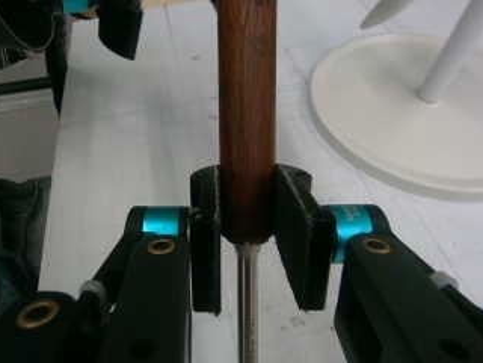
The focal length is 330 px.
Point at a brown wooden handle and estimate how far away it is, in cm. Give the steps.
Location: (246, 114)
Opposite edges: (219, 121), (275, 121)
Apparent span = 275 − 219 = 56 px
Actual span ≈ 1.5 cm
Distance from the camera = focal length × actual span / apparent span = 330 × 1.5 / 56 = 8.8 cm
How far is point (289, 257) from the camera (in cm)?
8.5
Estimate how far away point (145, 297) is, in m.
0.053
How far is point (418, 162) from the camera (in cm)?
25.4
